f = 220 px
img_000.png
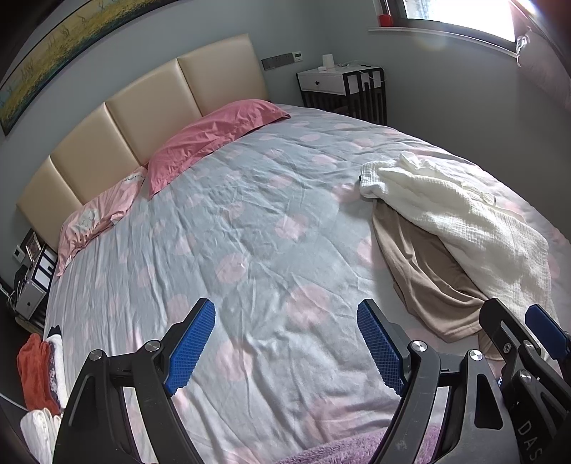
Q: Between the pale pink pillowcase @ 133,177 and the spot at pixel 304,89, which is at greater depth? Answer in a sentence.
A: It's the spot at pixel 304,89.
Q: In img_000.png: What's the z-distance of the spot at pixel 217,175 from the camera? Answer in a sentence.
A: I'd estimate 70.7 centimetres.
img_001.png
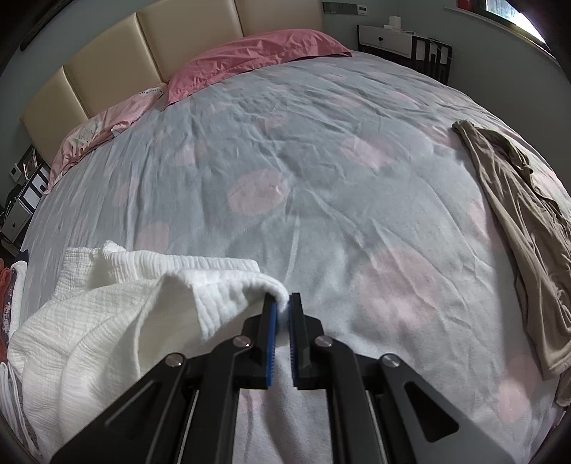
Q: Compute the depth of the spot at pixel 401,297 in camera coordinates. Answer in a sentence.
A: I'd estimate 15.2 centimetres.
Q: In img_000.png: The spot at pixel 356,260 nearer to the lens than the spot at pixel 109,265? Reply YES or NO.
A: YES
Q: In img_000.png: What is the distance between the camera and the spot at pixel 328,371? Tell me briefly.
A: Looks like 26.6 centimetres.
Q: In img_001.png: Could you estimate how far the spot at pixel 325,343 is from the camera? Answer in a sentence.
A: It's about 7.3 centimetres away.
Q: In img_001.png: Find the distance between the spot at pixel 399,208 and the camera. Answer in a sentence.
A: Its depth is about 19.5 centimetres.
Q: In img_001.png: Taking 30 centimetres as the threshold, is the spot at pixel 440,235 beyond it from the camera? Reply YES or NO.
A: NO
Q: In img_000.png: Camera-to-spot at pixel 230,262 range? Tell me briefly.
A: Close to 44.5 centimetres.
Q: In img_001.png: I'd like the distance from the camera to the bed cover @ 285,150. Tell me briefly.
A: Maybe 27.9 centimetres.
